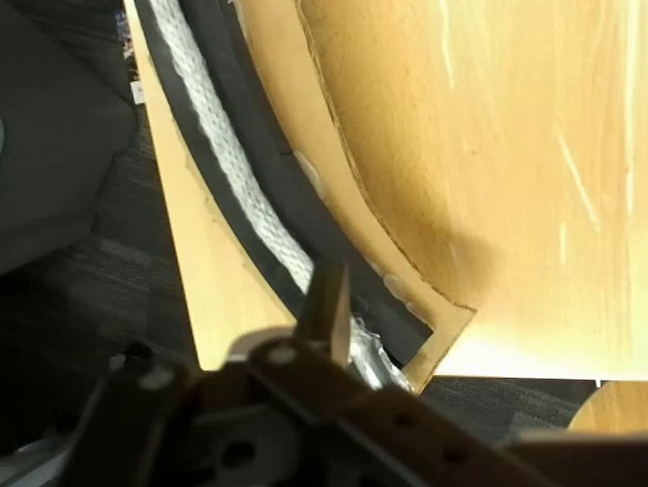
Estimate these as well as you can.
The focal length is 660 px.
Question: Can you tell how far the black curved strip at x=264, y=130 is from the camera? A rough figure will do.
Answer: 0.45 m

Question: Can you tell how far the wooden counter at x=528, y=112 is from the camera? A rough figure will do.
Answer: 0.44 m

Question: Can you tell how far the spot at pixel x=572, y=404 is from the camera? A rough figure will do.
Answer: 1.39 m

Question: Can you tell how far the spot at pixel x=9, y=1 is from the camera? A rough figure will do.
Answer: 1.83 m

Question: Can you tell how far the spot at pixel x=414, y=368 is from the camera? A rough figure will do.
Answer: 0.45 m

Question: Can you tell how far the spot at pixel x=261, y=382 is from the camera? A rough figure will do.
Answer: 0.11 m

